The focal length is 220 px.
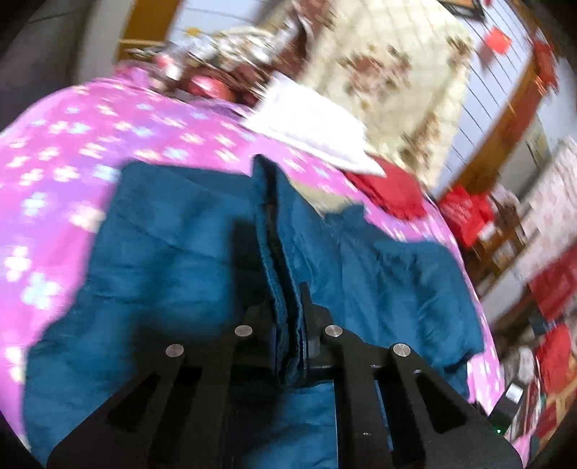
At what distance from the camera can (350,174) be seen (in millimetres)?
602

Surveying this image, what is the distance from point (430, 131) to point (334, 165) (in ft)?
1.758

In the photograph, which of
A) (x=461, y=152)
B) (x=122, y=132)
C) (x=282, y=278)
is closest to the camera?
(x=282, y=278)

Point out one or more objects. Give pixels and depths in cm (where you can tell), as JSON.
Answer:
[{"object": "red garment", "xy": [390, 194], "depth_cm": 60.2}, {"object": "pink flowered cover", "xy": [72, 152]}, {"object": "jacket", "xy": [277, 252], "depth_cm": 11.7}, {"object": "white folded cloth", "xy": [309, 122], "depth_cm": 60.6}]

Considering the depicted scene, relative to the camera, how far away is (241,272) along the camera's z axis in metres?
0.204

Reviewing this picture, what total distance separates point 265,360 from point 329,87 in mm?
943

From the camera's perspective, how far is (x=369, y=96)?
752 mm

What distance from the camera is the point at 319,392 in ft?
0.512

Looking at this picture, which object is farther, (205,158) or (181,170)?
(205,158)

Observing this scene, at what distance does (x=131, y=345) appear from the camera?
11.3cm

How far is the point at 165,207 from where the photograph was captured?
19.0 cm

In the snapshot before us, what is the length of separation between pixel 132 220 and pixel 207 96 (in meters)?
0.623

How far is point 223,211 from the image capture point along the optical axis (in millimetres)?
236

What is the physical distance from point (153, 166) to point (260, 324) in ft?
0.727

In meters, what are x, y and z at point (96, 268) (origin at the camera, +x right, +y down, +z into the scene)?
(-0.148, 0.025, 0.125)

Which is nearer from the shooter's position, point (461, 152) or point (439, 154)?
point (439, 154)

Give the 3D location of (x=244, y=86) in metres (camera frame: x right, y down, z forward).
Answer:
(-0.142, -0.517, 0.629)

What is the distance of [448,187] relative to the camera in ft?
3.736
